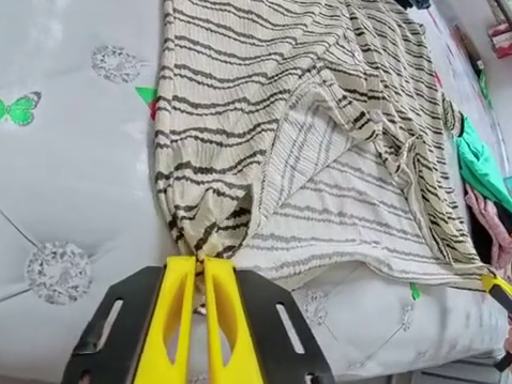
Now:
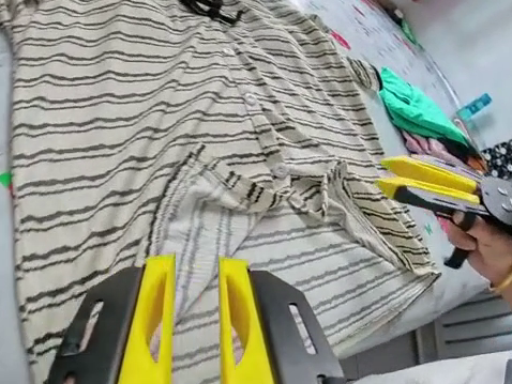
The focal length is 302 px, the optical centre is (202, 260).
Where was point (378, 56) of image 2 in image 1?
[460, 101]
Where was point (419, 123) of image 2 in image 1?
[483, 181]
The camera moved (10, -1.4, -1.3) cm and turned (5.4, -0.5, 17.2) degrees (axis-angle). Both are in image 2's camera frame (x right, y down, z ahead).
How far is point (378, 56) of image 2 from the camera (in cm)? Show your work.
In image 1: (460, 101)
Lens distortion: too large to triangulate
Depth by eye ≈ 81.5 cm
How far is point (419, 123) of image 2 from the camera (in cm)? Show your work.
In image 1: (483, 181)
Lens distortion: too large to triangulate
Depth by eye ≈ 57.5 cm
